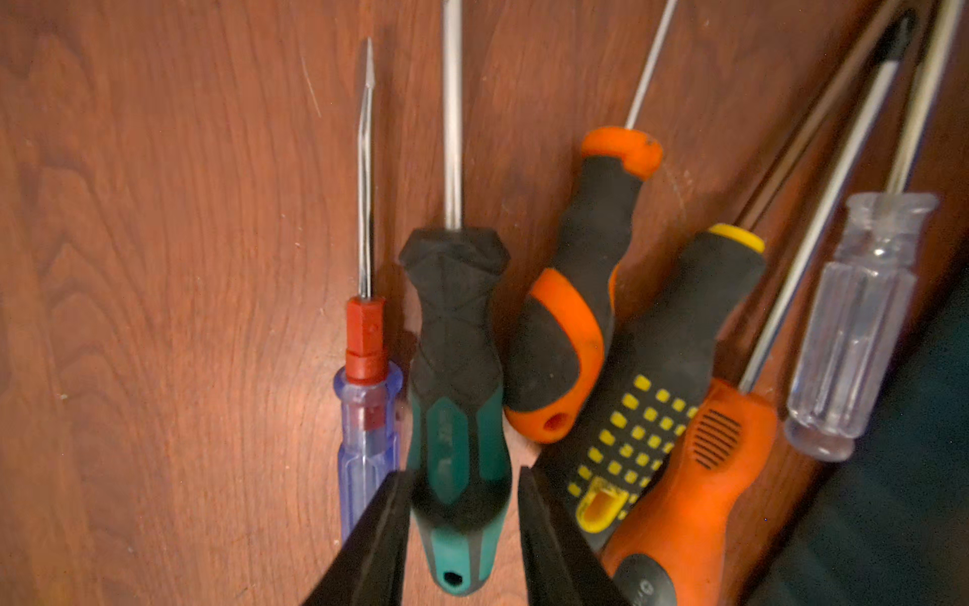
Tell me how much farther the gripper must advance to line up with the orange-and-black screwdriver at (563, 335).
~1.3 centimetres
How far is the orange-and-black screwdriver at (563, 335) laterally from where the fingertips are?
right 2.3 centimetres
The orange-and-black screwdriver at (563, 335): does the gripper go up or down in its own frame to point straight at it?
up
